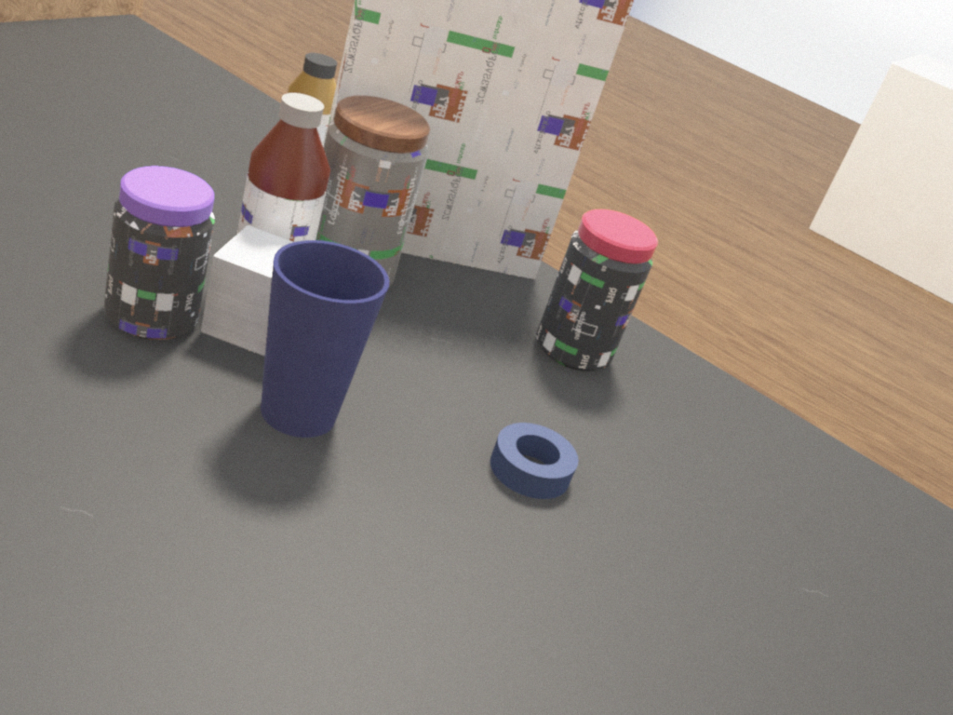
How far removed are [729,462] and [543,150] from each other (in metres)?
0.304

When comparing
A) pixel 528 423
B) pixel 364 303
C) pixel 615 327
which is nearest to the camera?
pixel 364 303

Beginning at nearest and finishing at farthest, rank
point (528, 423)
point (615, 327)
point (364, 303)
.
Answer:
1. point (364, 303)
2. point (528, 423)
3. point (615, 327)

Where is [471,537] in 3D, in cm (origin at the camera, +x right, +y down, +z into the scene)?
(-0.3, 11.3, 66.2)

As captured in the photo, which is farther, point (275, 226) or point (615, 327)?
point (615, 327)

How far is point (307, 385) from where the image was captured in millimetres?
668

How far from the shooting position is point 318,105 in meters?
0.755

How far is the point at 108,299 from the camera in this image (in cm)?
72.8

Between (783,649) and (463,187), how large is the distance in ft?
1.518

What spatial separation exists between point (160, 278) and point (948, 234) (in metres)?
3.180

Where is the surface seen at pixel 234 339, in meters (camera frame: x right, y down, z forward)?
(-0.174, -0.013, 0.758)

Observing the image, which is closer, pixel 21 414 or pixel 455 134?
pixel 21 414

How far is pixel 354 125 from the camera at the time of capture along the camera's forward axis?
0.784 metres

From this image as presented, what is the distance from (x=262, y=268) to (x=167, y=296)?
6.6 centimetres

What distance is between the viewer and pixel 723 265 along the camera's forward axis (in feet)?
10.397

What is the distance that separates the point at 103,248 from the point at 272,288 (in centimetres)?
23.7

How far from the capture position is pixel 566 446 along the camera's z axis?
73.7 cm

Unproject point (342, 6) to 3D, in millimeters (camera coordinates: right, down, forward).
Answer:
(-540, -1406, 4243)

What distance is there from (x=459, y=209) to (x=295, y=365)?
31.4cm

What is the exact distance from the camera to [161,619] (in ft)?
1.789

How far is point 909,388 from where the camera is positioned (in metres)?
2.837

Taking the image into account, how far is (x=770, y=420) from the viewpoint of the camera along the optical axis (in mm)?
882
